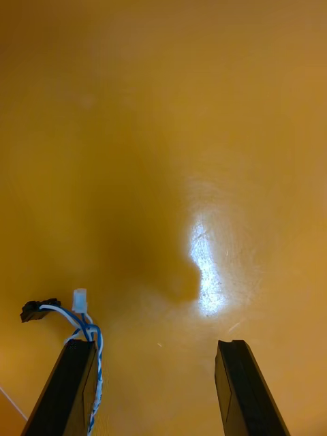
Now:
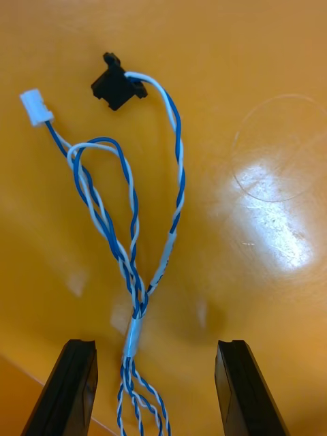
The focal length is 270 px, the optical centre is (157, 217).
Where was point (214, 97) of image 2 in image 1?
[250, 260]
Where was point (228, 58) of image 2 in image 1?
[264, 242]
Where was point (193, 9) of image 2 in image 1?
[255, 213]
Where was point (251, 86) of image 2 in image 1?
[271, 259]
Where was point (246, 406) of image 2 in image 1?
on the gripper
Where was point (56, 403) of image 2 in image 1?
on the gripper
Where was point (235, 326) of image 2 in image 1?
[210, 401]
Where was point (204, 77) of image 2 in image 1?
[248, 248]
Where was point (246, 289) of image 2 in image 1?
hidden
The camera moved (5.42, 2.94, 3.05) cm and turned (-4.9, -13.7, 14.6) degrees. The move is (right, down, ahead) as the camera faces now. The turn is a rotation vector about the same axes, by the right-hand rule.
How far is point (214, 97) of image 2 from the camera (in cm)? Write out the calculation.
Same point in image 1: (250, 260)
Lens distortion: small
With the camera's turn undone = (250, 260) rotated by (4.9, 13.7, -14.6) degrees = (335, 204)
Disparity in x = 335 - 214 = 121 px
Pixels from centre = 335 - 157 = 178 px
Depth = (focal length * move right - pixels from centre * move ahead) / disparity = (270 * 5.42 - 178 * 3.05) / 121 = (1463.4 - 542.9) / 121 = 920.5 / 121 = 7.6 cm
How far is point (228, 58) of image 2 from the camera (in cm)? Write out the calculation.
Same point in image 1: (264, 242)
Lens distortion: small
With the camera's turn undone = (264, 242) rotated by (4.9, 13.7, -14.6) degrees = (348, 180)
Disparity in y = 180 - 58 = 122 px
Pixels from centre = 180 - 217 = -37 px
Depth = (focal length * move down - pixels from centre * move ahead) / disparity = (270 * 2.94 - (-37) * 3.05) / 122 = (793.8 - (-112.85)) / 122 = 906.65 / 122 = 7.4 cm
